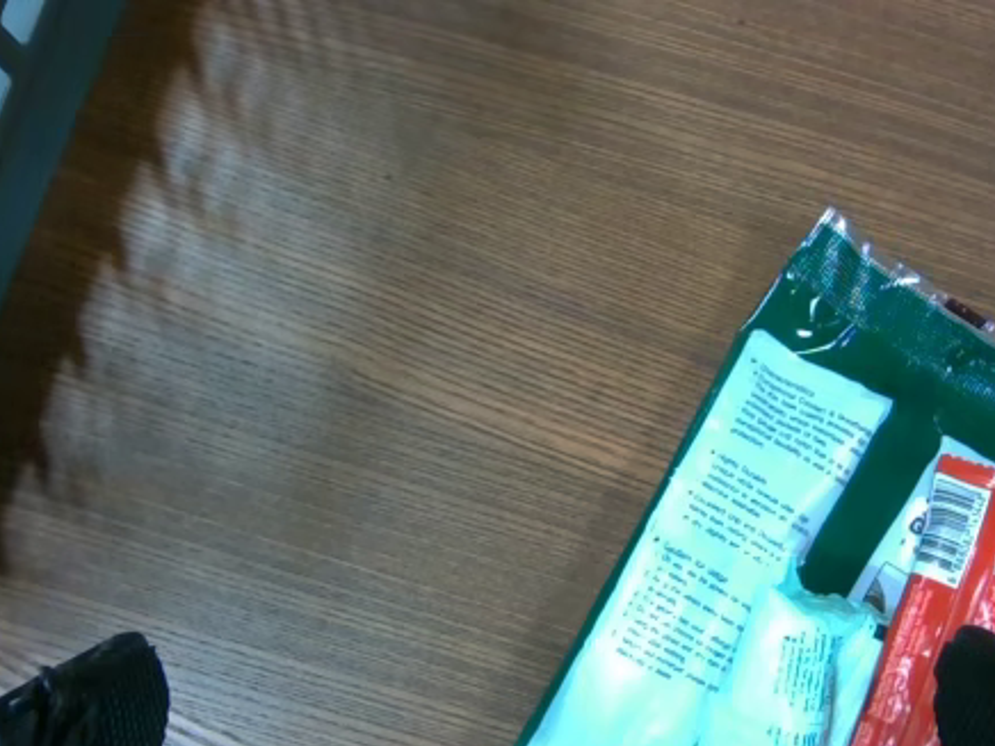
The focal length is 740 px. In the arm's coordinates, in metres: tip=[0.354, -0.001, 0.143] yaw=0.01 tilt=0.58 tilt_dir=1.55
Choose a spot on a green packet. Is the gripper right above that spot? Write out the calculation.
Green packet: at (877, 379)
Spot straight below the gripper: (542, 571)
Error right in the image ≈ 0.111 m
Error up in the image ≈ 0.065 m
Image right, in the arm's axes = (cos(yaw), sin(yaw)) = (cos(0.01), sin(0.01)) = (1.000, 0.010)
Image up, in the arm's axes = (-sin(yaw), cos(yaw)) = (-0.010, 1.000)
Move = error right × image right + error up × image up = 0.111 × (1.000, 0.010) + 0.065 × (-0.010, 1.000) = (0.110, 0.066) m
Target = tip + move = (0.354, -0.001) + (0.110, 0.066) = (0.464, 0.065) m
Length of the move = √(0.110² + 0.066²) = 0.128 m
Lined up (within 0.02 m)? 0.128 ≥ 0.02, so no
